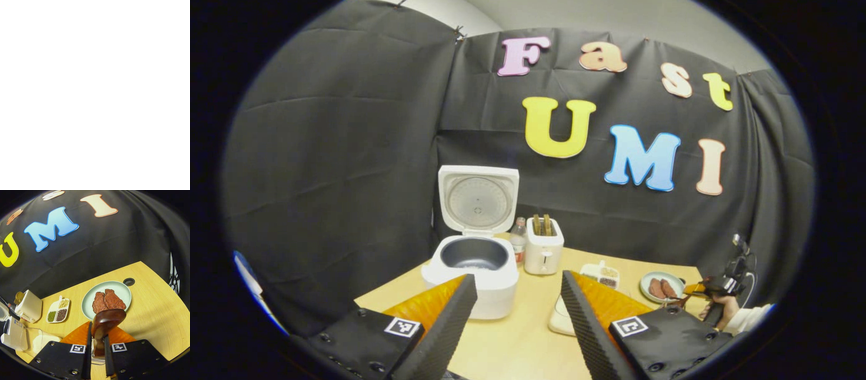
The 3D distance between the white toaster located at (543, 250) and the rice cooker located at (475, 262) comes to 258 millimeters.
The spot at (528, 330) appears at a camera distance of 431 millimeters.
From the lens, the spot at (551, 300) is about 582 millimeters away.
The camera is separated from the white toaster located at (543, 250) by 708 millimeters.
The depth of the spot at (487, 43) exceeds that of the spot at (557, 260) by 198 millimeters.
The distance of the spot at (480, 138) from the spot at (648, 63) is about 1063 millimeters.
